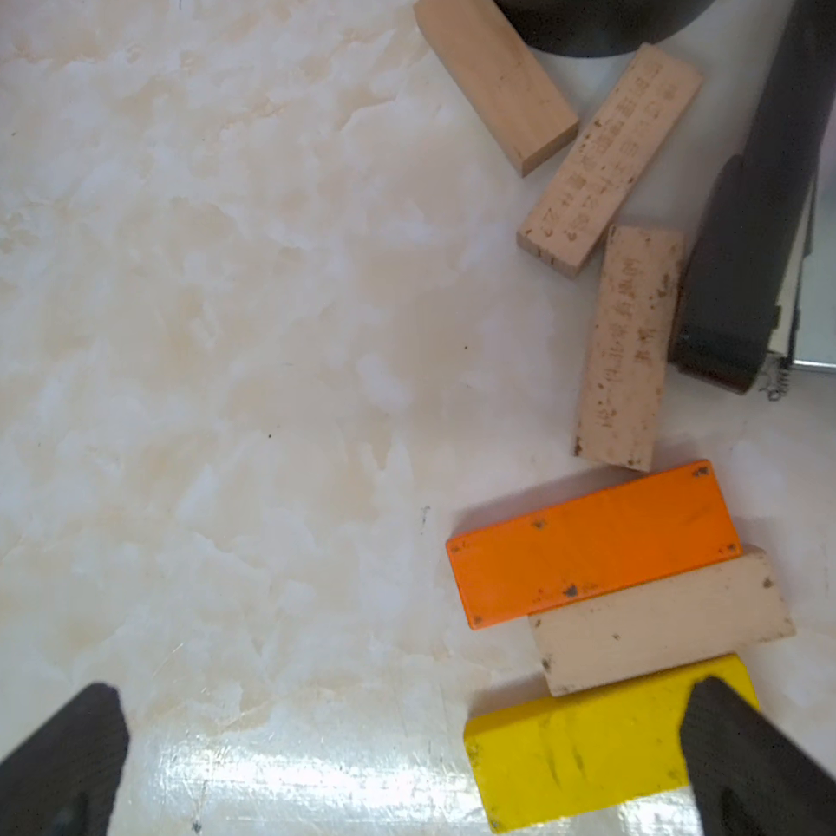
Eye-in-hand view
Which is the farther of the grey tape roll and the orange block seen at (651, 527) from the gripper's fingertips?
grey tape roll
From the yellow block seen at (564, 755), is the gripper toward the right or left edge of the image?
left
With the orange block seen at (651, 527) as reference, answer right or left: where is the black stapler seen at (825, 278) in the image?
right
Regarding the picture, is the grey tape roll down or up from the black stapler?
up
Toward the yellow block seen at (564, 755) in the image: is the grey tape roll moved up or down?
down
